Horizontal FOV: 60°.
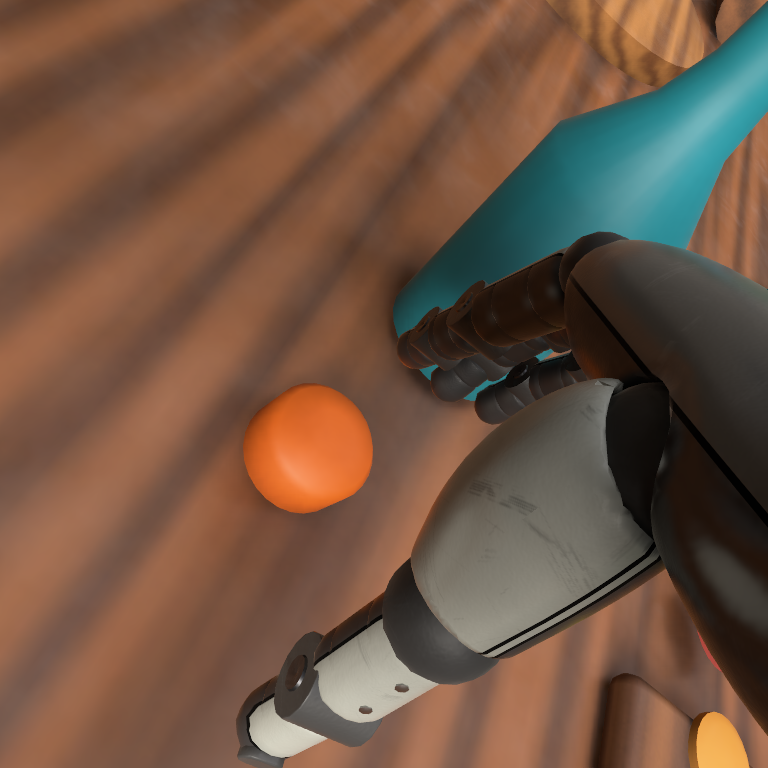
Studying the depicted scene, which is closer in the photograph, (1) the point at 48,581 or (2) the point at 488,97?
(1) the point at 48,581

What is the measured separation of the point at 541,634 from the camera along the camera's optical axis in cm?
8.4

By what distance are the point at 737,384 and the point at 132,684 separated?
18.3cm

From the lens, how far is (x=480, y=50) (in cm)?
46.4

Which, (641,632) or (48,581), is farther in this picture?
(641,632)

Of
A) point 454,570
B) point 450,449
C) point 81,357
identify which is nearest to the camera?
point 454,570

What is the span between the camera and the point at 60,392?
0.21 meters

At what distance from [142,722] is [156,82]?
0.24 m

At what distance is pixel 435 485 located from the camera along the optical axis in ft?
0.94

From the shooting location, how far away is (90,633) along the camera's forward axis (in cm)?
18.7

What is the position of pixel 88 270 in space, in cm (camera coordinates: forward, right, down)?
(22.7, -10.0, -3.9)

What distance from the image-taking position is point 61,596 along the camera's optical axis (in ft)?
0.61

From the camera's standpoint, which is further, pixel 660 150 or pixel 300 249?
pixel 300 249

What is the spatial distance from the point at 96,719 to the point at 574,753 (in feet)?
0.64

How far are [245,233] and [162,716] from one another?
178 mm

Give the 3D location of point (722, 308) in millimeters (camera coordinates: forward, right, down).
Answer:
(78, 40, -9)

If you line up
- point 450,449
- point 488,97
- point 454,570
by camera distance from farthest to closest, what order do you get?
point 488,97
point 450,449
point 454,570

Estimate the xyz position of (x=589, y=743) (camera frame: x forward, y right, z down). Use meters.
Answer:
(0.285, 0.088, 0.153)

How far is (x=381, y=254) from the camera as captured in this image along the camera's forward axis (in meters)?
0.32

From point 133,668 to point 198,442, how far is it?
2.84 inches

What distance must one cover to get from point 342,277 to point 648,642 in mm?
235

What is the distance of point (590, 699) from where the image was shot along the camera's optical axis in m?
0.29

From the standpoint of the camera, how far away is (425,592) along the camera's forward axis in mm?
89
